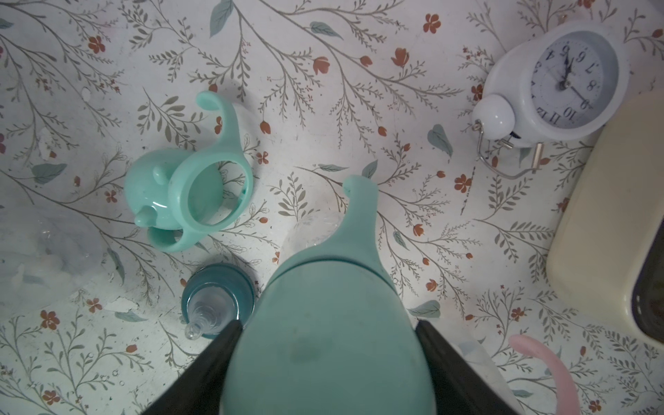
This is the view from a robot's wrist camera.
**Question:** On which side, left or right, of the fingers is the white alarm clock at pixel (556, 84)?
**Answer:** Right

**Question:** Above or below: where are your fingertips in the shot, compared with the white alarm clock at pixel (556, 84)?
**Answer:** Below

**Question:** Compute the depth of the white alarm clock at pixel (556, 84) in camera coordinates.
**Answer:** 186 mm

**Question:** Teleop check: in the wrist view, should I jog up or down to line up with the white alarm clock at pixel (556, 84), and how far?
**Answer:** 85 mm up

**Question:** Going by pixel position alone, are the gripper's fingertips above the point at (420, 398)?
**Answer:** Yes

